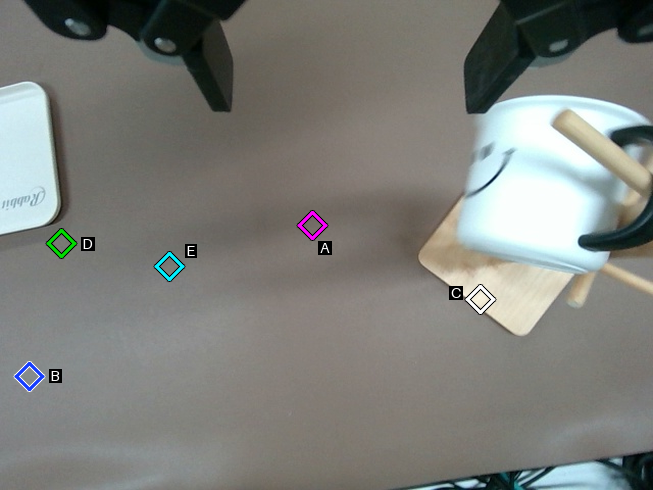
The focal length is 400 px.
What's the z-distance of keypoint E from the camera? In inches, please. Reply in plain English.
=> Keypoint E lies at roughly 21.7 inches from the camera.
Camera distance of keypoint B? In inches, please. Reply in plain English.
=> Looking through the camera, keypoint B is about 22.4 inches away.
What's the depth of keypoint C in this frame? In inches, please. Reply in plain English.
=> Along the camera's viewing axis, keypoint C is 19.1 inches out.
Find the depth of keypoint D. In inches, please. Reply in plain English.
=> The camera's distance to keypoint D comes out to 22.6 inches.
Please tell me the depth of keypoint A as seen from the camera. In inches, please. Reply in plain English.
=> Measured from the camera, keypoint A is 20.8 inches away.
